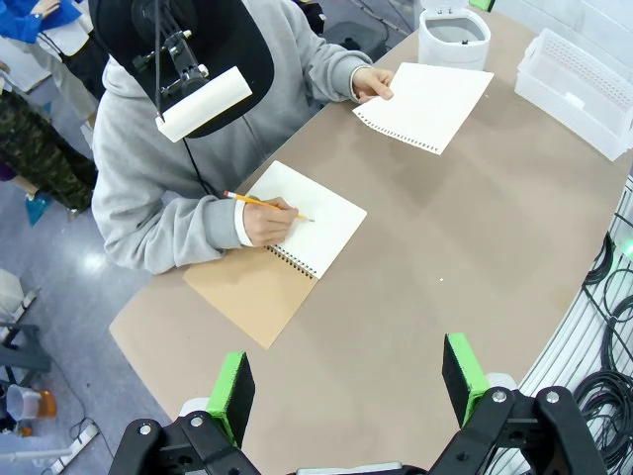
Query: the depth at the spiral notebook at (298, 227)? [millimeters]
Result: 615mm
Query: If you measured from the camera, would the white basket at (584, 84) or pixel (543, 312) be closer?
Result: pixel (543, 312)
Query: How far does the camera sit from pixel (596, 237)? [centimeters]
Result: 51.5cm
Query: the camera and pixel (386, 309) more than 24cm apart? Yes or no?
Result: yes
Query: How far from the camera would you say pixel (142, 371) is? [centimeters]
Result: 57.3cm
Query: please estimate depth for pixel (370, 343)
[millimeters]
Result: 532mm
